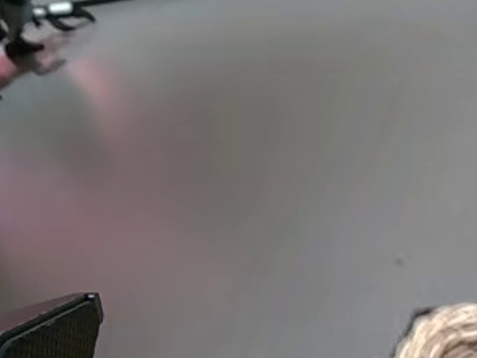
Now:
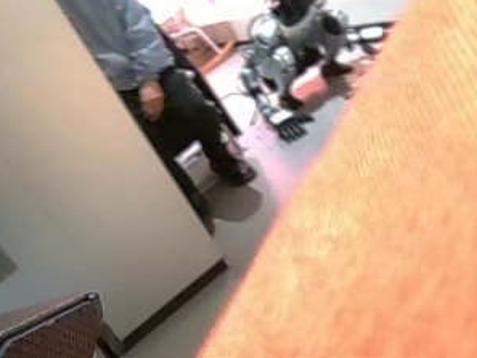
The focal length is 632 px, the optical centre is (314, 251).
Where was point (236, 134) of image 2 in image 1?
out of view
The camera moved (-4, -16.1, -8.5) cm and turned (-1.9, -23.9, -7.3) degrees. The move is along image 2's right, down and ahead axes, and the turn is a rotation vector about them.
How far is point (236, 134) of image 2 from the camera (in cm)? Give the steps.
Match in image 1: out of view, so can't triangulate
Depth by eye ≈ 254.8 cm
